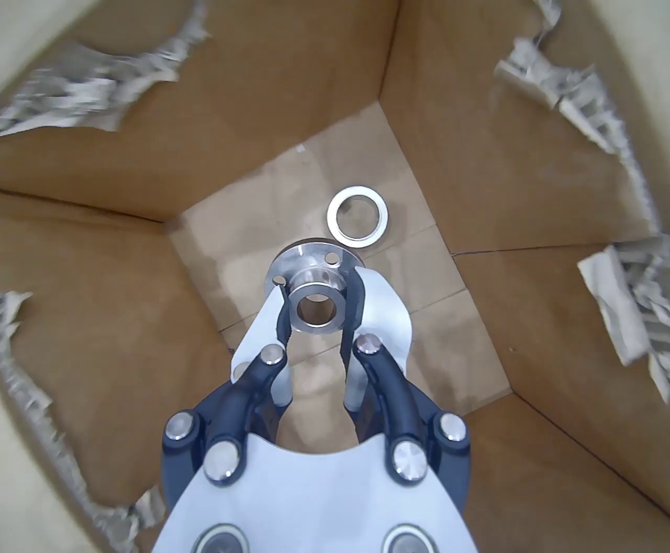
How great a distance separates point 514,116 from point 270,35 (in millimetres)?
113

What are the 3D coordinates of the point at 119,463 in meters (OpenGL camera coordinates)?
(-0.101, -0.090, -0.120)

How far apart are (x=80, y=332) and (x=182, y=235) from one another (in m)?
0.132

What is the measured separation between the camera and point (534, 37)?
0.074 metres

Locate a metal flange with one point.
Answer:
(313, 294)

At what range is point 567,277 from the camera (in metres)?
0.112

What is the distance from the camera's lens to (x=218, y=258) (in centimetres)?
24.4

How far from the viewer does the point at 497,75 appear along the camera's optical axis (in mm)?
95

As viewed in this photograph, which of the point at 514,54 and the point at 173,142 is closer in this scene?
the point at 514,54

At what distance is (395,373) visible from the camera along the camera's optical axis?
77 mm

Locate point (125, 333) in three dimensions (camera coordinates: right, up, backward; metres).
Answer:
(-0.122, -0.033, -0.153)

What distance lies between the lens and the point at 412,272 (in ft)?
0.750

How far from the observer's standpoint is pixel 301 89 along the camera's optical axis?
15.4 cm

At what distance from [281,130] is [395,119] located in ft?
0.307

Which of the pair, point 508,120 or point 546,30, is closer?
point 546,30

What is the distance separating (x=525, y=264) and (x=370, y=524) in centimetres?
14.5

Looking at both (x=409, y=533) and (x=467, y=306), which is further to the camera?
(x=467, y=306)

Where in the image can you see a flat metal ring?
(358, 216)

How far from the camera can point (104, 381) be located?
129 mm
